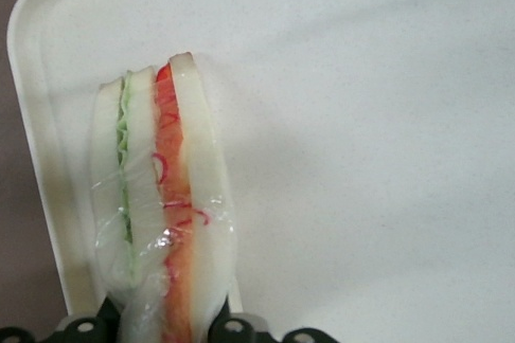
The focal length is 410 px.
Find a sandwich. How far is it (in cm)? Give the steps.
Location: (161, 221)
Edge pixels: (96, 242), (232, 226)
Span in pixels = √((232 − 96)² + (242 − 226)²) = 137 px
Real span ≈ 4.6 cm
Depth = focal length × real span / span in pixels = 410 × 4.6 / 137 = 13.8 cm
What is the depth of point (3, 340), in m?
0.108
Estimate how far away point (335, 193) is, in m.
0.202
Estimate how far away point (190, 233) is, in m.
0.130
